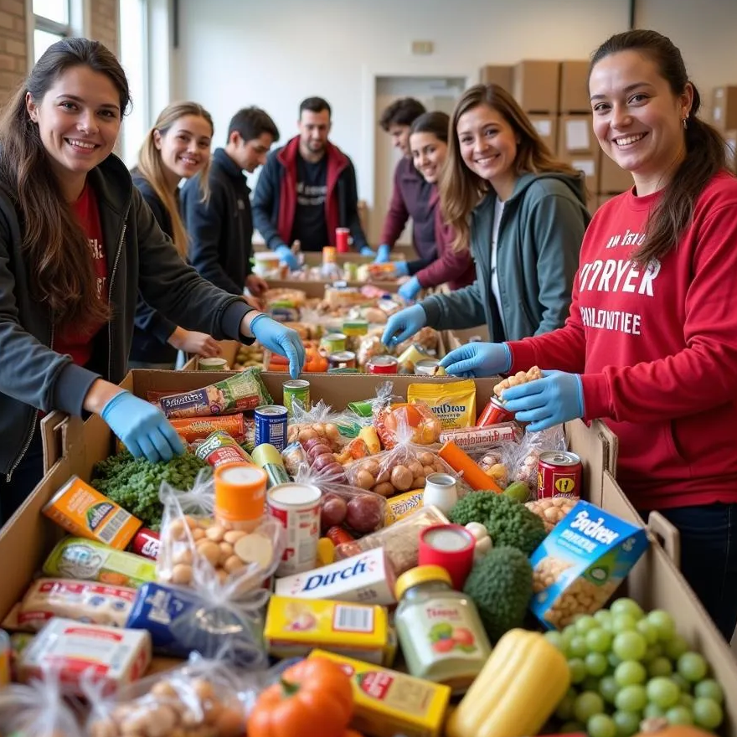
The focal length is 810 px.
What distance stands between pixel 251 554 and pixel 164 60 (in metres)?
7.33

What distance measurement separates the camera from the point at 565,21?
25.5 ft

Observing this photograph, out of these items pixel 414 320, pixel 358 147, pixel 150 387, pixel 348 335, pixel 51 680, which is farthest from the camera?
pixel 358 147

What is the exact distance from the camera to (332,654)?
1049mm

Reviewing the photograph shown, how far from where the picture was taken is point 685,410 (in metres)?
1.39

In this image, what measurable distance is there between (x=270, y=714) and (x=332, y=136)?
7.66 metres

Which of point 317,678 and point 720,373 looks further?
point 720,373

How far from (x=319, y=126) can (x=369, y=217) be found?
3390 millimetres

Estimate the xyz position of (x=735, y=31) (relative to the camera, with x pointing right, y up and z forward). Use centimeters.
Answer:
(358, 329, 791)

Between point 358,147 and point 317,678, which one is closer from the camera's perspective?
point 317,678

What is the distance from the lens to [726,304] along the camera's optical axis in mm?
1362

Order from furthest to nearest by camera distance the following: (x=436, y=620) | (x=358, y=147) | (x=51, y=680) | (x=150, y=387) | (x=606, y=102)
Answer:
(x=358, y=147) > (x=150, y=387) > (x=606, y=102) > (x=436, y=620) > (x=51, y=680)

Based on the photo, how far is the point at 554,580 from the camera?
3.87 ft

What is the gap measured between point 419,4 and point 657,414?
732 centimetres

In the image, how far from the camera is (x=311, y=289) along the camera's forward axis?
4052mm

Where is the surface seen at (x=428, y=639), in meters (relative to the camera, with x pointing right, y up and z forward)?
(0.08, -0.35, 1.04)

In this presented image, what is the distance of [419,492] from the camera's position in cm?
152

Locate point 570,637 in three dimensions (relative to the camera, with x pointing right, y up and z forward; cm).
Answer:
(26, -35, 106)

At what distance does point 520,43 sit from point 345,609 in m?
7.76

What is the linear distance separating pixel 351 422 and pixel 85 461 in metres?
0.61

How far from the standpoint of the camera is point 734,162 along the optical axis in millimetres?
1576

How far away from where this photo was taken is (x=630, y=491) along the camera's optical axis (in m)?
1.57

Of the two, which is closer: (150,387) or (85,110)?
(85,110)
